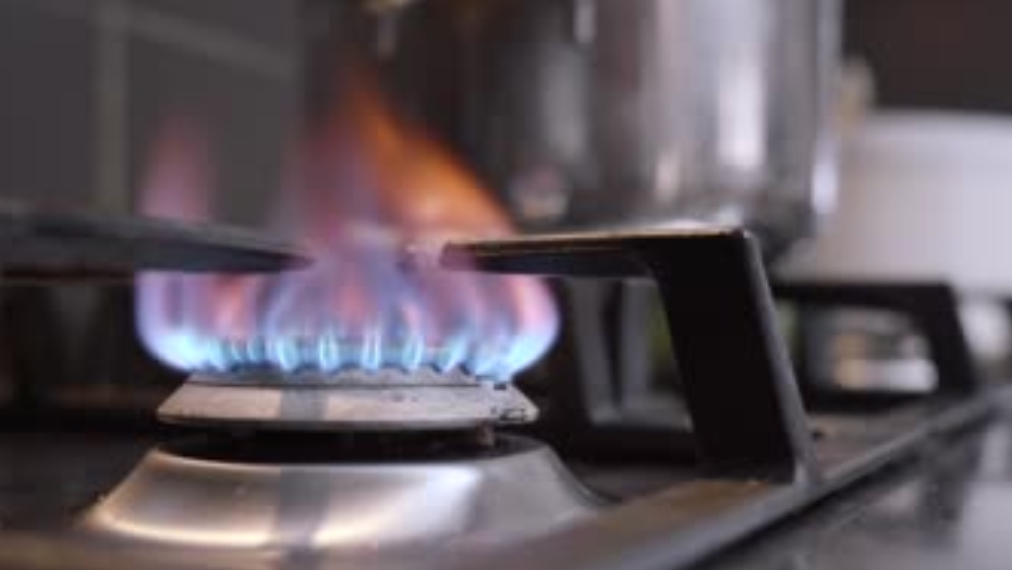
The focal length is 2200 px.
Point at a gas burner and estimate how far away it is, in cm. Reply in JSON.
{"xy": [339, 501], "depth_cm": 41.7}
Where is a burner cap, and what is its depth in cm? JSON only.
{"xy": [345, 400], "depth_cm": 43.8}
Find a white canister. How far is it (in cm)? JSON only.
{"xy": [967, 211], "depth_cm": 122.2}
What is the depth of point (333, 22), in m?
0.731
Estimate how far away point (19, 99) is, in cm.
80.9
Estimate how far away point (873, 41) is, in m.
1.713
